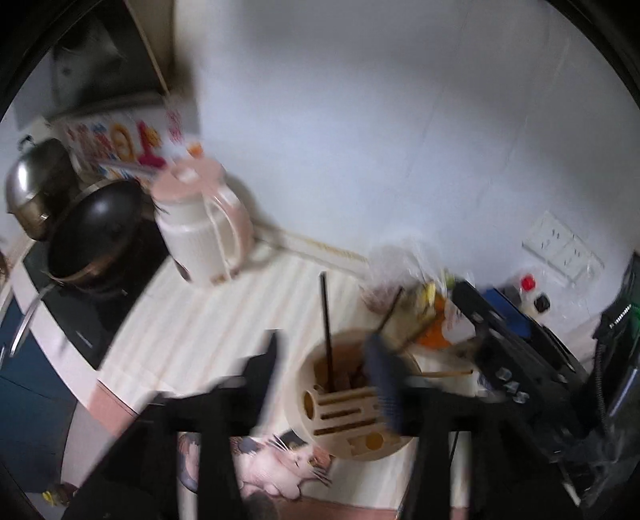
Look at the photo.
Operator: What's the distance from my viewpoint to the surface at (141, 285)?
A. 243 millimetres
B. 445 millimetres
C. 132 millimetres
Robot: B
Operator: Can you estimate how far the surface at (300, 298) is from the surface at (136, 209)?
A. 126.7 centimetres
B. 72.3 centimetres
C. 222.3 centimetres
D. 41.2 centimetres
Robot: D
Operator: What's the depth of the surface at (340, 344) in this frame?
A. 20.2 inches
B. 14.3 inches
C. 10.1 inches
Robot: C
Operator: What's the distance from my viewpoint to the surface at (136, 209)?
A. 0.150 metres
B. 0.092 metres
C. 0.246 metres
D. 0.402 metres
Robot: D
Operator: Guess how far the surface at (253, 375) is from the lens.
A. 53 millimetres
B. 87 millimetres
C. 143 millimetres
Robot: B
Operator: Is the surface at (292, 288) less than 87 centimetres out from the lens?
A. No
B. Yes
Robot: B
